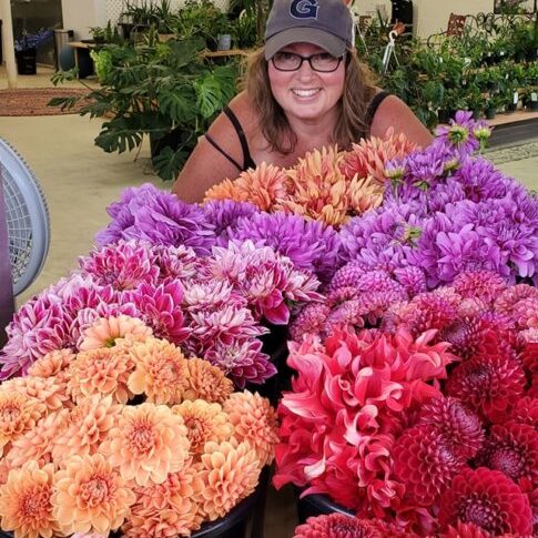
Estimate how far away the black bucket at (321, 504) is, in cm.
74.6
